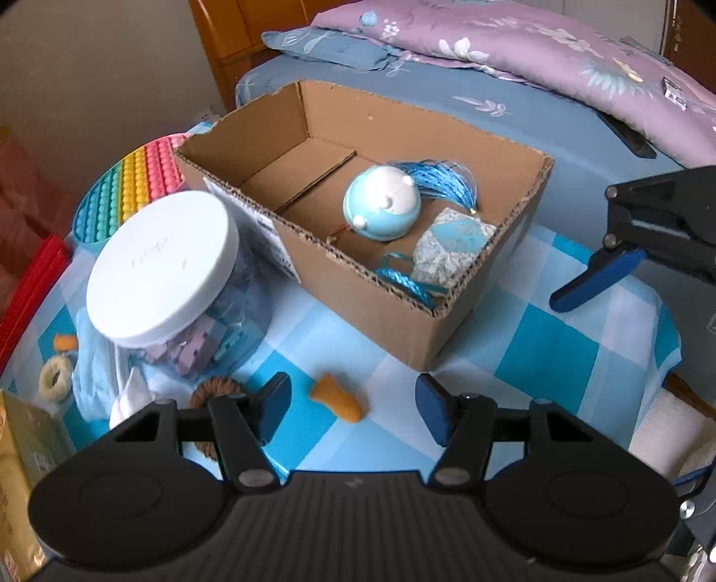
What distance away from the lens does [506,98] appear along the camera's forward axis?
0.561 meters

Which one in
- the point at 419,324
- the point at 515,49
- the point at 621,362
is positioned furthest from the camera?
the point at 515,49

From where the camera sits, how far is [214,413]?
0.089 metres

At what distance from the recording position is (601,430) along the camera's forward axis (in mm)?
140

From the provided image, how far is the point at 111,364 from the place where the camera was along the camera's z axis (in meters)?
0.176

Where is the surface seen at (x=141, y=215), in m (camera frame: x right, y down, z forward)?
(-0.134, -0.053, 0.173)

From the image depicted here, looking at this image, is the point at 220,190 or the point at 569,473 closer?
the point at 569,473

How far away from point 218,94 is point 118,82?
40.3cm

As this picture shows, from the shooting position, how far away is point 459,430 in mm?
81

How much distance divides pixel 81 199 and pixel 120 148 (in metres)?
0.209

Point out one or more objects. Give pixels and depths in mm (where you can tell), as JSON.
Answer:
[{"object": "cardboard box", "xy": [448, 323]}, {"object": "orange fish toy", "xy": [337, 399], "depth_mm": 164}]

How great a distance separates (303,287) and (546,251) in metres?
0.171

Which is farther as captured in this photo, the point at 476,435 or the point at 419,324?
the point at 419,324

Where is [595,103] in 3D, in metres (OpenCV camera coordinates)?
(0.515, -0.419, 0.475)

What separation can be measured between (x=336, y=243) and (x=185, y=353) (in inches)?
4.85

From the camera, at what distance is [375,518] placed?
4.7 centimetres

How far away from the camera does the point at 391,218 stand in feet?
0.617

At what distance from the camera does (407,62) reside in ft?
2.304
